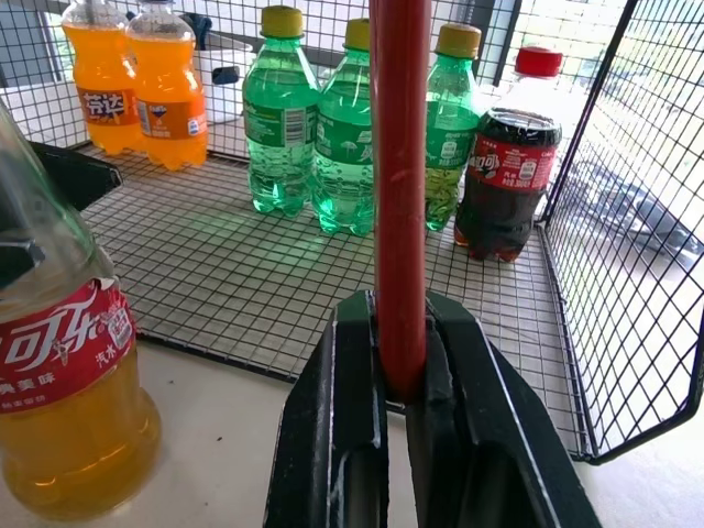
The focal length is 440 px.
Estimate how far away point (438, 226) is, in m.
0.38
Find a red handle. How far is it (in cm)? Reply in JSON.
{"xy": [399, 21], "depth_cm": 6.0}
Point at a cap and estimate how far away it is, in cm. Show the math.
Location: (458, 41)
Endpoints: (439, 36), (479, 45)
Span in the image = sqrt((479 - 439)^2 + (45 - 36)^2) = 41 px
Actual span ≈ 2.9 cm
Distance = focal length * actual span / span in the image = 440 * 2.9 / 41 = 31.1 cm
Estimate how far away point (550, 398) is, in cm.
24.1
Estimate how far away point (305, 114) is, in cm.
33.2
